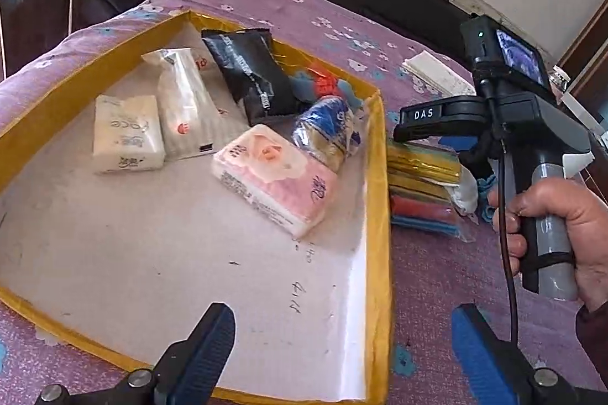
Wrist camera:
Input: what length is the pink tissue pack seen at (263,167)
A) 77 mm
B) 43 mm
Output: A
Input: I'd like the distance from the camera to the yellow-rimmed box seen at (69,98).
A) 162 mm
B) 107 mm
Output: A
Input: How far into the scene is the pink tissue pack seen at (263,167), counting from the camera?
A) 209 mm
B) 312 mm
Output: A
